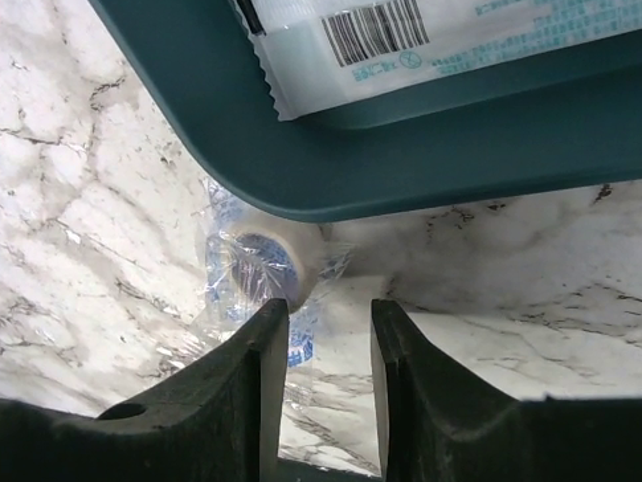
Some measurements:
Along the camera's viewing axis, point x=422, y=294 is 14.5 cm out.
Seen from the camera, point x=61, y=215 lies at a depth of 19.6 cm.
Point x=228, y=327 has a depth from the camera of 18.3 cm.
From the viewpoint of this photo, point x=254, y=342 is 10.6 cm away.
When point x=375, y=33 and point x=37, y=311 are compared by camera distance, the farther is point x=37, y=311.
